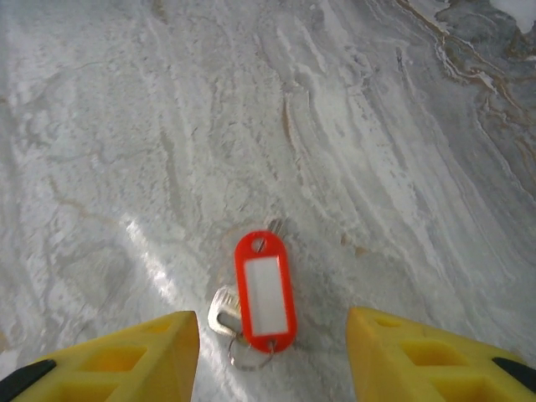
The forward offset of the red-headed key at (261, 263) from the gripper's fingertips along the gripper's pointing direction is 0.043 metres.
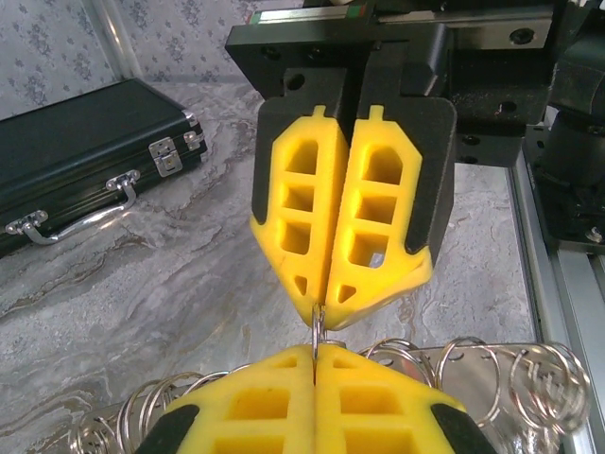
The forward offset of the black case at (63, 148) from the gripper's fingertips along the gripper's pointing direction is 0.307 metres.
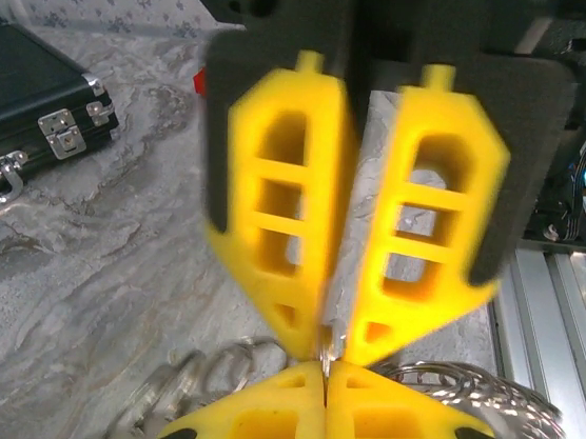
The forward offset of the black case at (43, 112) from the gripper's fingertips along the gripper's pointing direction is 0.276 metres.
